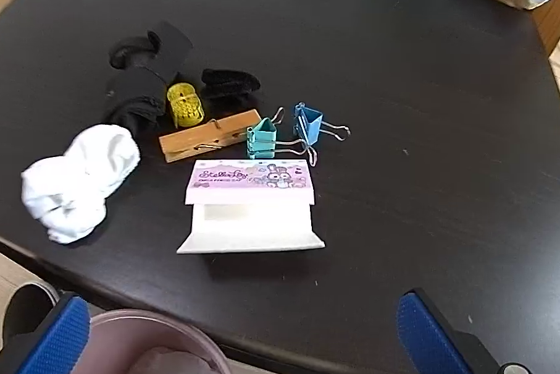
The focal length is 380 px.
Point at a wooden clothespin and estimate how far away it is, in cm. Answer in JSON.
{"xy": [201, 139], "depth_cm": 21.7}
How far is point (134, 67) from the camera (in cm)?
22.5
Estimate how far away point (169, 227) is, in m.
0.203
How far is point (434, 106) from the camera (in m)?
0.238
